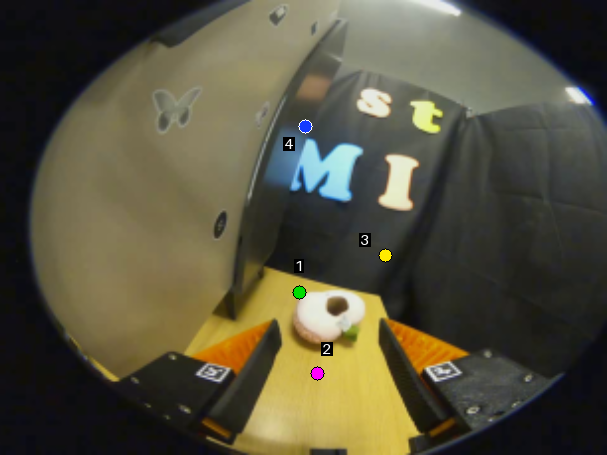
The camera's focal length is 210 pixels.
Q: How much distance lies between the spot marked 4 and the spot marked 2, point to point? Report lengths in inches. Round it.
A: roughly 26 inches
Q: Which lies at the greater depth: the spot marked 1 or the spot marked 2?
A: the spot marked 1
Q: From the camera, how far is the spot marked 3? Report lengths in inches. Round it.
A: roughly 33 inches
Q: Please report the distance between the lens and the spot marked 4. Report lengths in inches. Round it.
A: roughly 19 inches
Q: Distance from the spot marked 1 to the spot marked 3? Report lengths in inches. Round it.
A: roughly 17 inches
